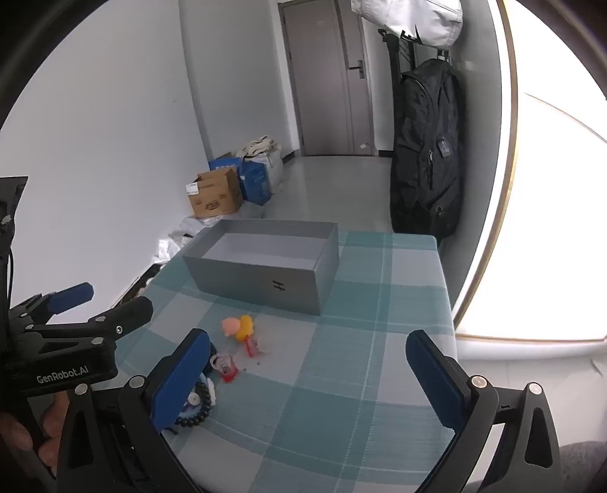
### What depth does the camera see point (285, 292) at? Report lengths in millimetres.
About 239 mm.

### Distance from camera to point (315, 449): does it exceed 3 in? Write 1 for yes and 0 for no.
1

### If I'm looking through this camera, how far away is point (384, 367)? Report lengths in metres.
About 0.187 m.

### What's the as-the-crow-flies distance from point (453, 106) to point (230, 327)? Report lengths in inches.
About 20.4 in.

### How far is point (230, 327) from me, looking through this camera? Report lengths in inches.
About 8.7 in.

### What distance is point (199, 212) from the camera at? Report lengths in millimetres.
About 1164 mm.

